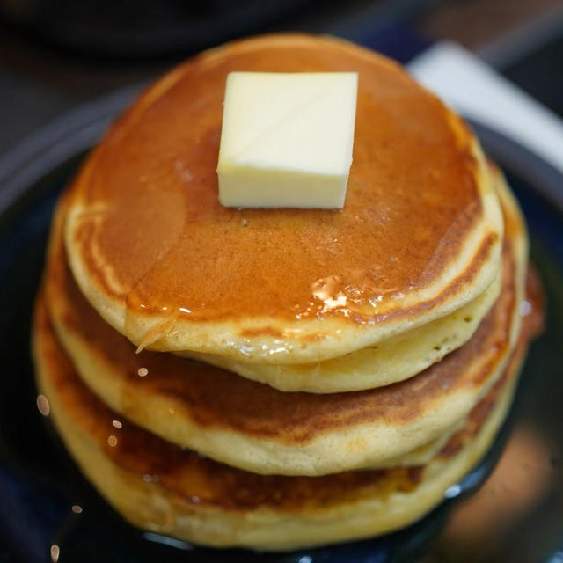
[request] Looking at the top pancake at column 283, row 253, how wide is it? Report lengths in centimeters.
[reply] 10.1
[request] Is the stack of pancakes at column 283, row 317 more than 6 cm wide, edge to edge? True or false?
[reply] true
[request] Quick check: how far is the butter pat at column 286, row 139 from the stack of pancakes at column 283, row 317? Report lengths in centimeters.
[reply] 4.2
